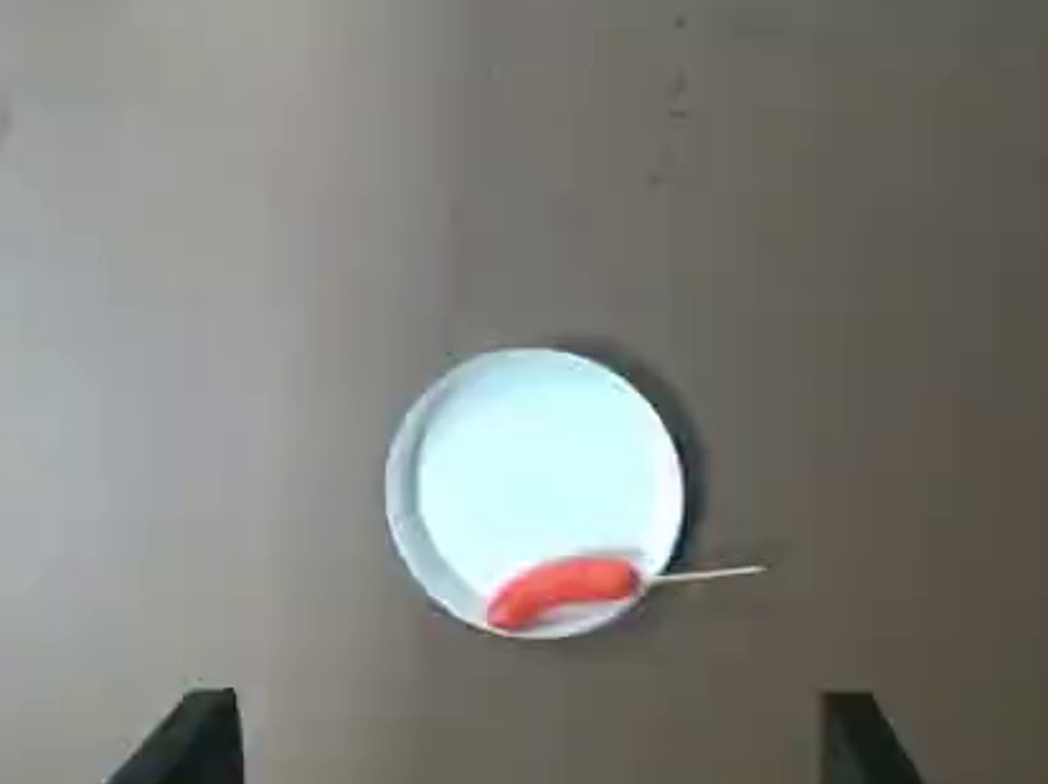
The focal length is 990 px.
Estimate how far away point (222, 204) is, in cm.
61.8
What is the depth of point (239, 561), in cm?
63.9
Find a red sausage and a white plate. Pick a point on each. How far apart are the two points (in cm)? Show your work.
Red sausage: pixel (579, 579), depth ≈ 61.3 cm
White plate: pixel (529, 460), depth ≈ 62.7 cm
Offset in the image plane ≈ 8.0 cm
Depth offset = 62.7 - 61.3 = 1.4 cm
Total distance = √(offset in the image plane² + depth offset²) = √(8.0² + 1.4²) = 8.1 cm
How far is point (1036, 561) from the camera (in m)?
0.634
